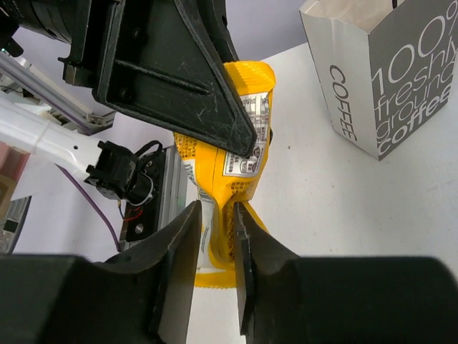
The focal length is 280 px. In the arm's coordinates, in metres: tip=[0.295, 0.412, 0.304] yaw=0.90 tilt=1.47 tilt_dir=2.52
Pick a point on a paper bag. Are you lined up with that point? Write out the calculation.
Paper bag: pixel (372, 79)
Going straight down, the gripper lands at: (217, 207)
Offset right in the picture ≈ 0.116 m
Offset up in the picture ≈ 0.163 m
Picture right, in the arm's axes = (cos(yaw), sin(yaw)) = (cos(0.90), sin(0.90)) = (0.622, 0.783)
Picture up, in the arm's axes = (-sin(yaw), cos(yaw)) = (-0.783, 0.622)
Move = offset right × picture right + offset up × picture up = 0.116 × (0.622, 0.783) + 0.163 × (-0.783, 0.622) = (-0.055, 0.192) m
Target = tip + move = (0.295, 0.412) + (-0.055, 0.192) = (0.240, 0.604) m
Length of the move = √((-0.055)² + 0.192²) = 0.200 m
Lined up (within 0.02 m)? 0.200 ≥ 0.02, so no
